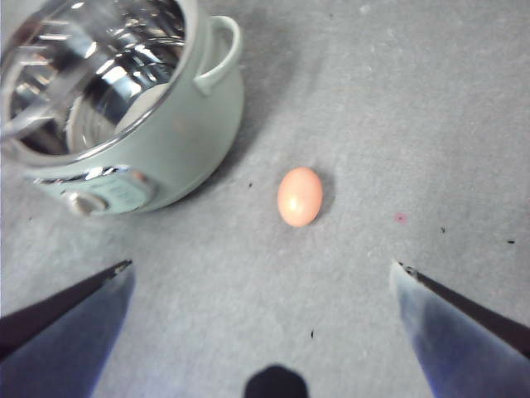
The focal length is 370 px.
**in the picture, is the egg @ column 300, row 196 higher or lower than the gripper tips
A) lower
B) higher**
B

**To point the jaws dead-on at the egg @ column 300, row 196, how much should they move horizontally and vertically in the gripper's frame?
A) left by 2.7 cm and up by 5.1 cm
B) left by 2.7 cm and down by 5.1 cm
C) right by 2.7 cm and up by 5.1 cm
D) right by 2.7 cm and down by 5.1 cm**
D

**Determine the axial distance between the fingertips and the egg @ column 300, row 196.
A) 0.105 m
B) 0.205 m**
B

